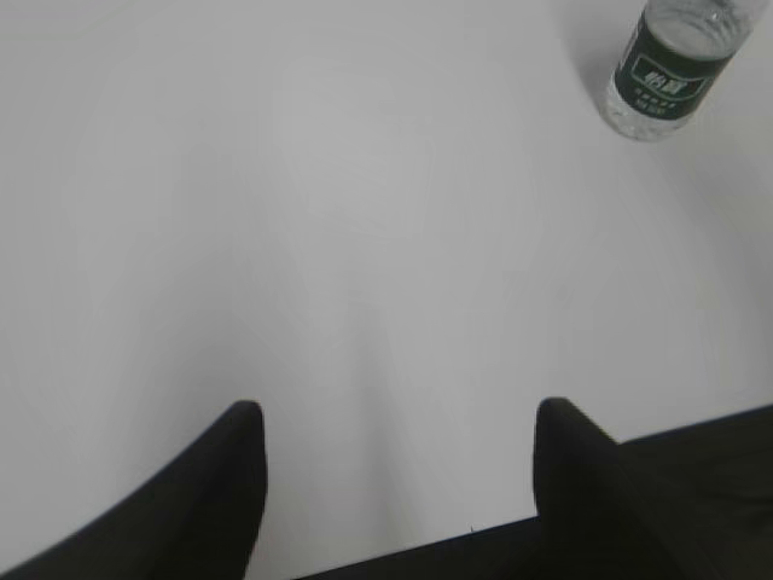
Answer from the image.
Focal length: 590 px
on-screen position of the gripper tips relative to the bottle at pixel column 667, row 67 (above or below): below
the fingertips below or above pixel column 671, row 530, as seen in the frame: above
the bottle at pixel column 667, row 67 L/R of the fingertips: right
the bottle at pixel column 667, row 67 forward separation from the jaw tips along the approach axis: 266 mm
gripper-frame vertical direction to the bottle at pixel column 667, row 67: up
